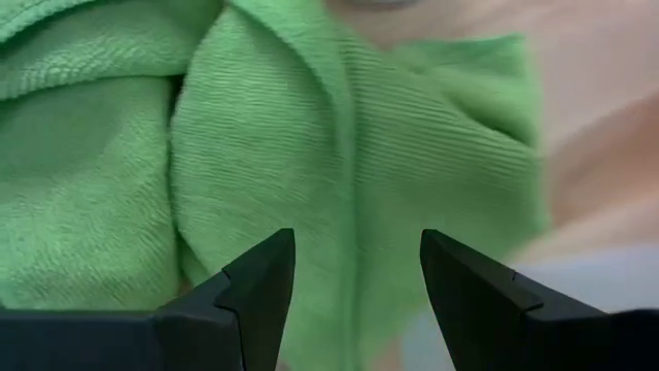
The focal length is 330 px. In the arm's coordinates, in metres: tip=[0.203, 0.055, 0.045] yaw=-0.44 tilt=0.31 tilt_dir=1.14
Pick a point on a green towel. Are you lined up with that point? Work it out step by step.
Green towel: at (262, 154)
Going straight down, the gripper lands at: (352, 220)
Gap right in the picture ≈ -0.038 m
Gap up in the picture ≈ 0.032 m
Picture right, in the arm's axes = (cos(yaw), sin(yaw)) = (cos(-0.44), sin(-0.44)) = (0.905, -0.426)
Picture up, in the arm's axes = (-sin(yaw), cos(yaw)) = (0.426, 0.905)
Move = gap right * picture right + gap up * picture up = -0.038 * (0.905, -0.426) + 0.032 * (0.426, 0.905) = (-0.021, 0.045) m
New position = tip + move = (0.203, 0.055) + (-0.021, 0.045) = (0.182, 0.100) m
Length of the move = sqrt((-0.021)^2 + 0.045^2) = 0.050 m
Lined up (within 0.02 m)? 0.050 >= 0.02, so no
